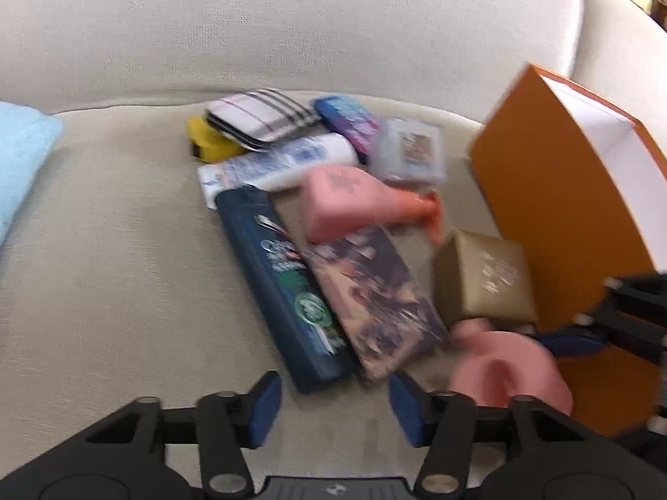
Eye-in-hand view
Is a gripper opening of 60 mm too small to fit around the dark blue shampoo bottle?
Answer:
No
In terms of distance from the camera, is the dark blue shampoo bottle closer or farther than the blue packet?
Answer:
Closer
With respect to the gold-brown box at x=484, y=279, does the plaid pouch appear down or up in the frame?
Answer:
Up
Keeping the open orange box at x=552, y=202 where it is, which way must the blue packet be moved to reach it, right or left?
Answer:
Right
In which direction, left or right, would the gold-brown box at x=484, y=279 need to slide to be horizontally centred in this wrist-camera image?
Answer:
Left
Horizontally in the image, is the gold-brown box at x=484, y=279 on the left or the right of the white tube?
Answer:
Right
In this photo, which way must the patterned box at x=373, y=299 travel vertically to reach the open orange box at x=552, y=202: up or down?
Answer:
Up
